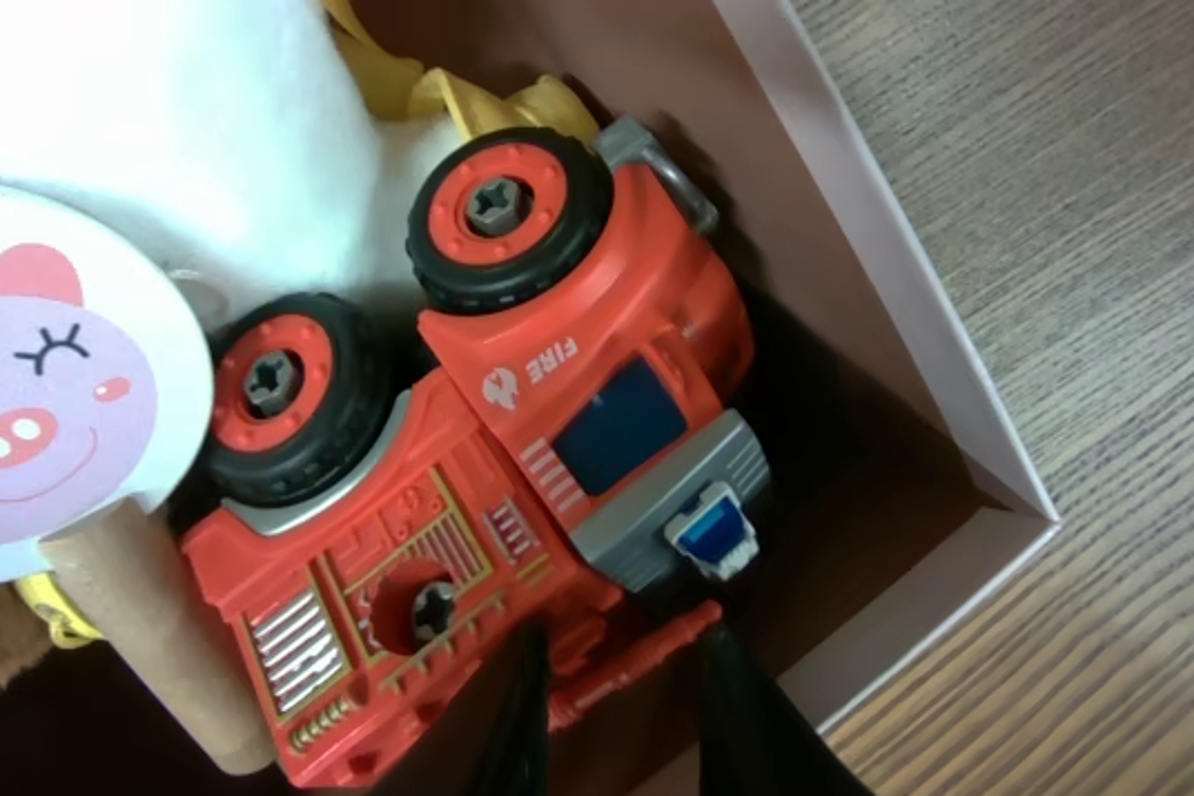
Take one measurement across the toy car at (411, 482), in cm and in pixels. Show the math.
Real size ≈ 8.8 cm
Edge pixels: (198, 583), (747, 326)
Size in pixels = √((747 − 198)² + (583 − 326)²) = 606 px
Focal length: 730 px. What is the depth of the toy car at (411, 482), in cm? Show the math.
Distance = focal length × real size / size in pixels = 730 × 8.8 / 606 = 10.6 cm
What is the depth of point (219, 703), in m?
0.11
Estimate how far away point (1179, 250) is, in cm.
20.2
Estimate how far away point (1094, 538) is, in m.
0.21
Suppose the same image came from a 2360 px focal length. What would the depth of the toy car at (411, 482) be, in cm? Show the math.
Distance = focal length × real size / size in pixels = 2360 × 8.8 / 606 = 34.3 cm
